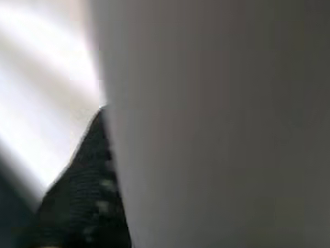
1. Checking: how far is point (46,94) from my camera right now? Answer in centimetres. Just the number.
26.3
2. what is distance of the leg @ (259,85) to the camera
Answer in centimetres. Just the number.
4.5
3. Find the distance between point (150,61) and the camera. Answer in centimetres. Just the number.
4.9
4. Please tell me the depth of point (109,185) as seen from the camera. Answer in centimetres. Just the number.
6.2
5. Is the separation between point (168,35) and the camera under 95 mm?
yep
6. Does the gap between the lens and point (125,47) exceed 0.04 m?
yep
